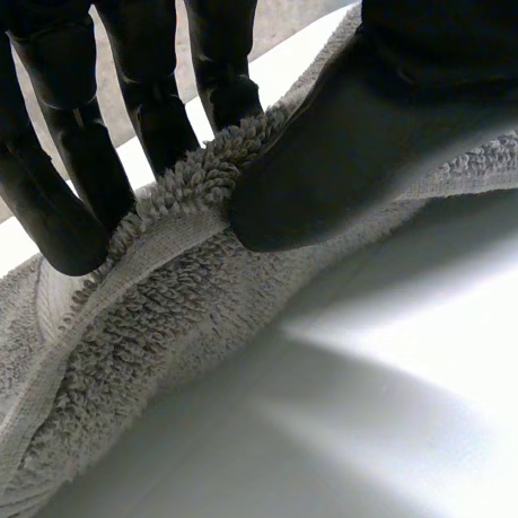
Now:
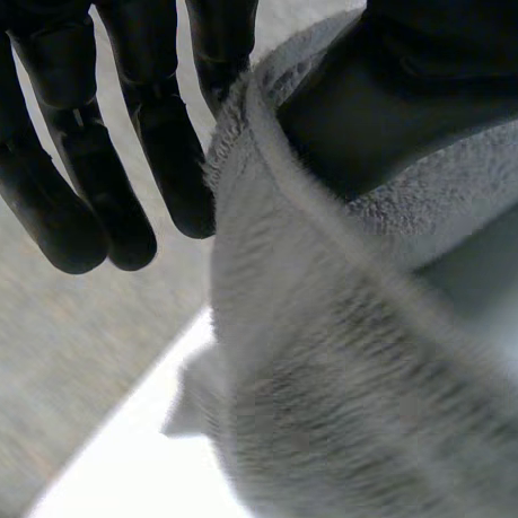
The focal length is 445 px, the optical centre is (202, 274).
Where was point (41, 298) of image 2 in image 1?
out of view
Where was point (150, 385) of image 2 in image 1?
out of view
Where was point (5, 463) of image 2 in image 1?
out of view
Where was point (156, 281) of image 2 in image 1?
out of view
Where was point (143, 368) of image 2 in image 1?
out of view
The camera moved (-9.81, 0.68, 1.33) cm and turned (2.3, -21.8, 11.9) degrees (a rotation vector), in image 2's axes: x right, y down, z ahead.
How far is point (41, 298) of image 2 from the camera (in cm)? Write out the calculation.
In image 1: out of view, so can't triangulate
Depth ≈ 57.4 cm
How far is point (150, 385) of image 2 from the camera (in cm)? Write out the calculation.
In image 1: out of view, so can't triangulate
Depth ≈ 56.8 cm
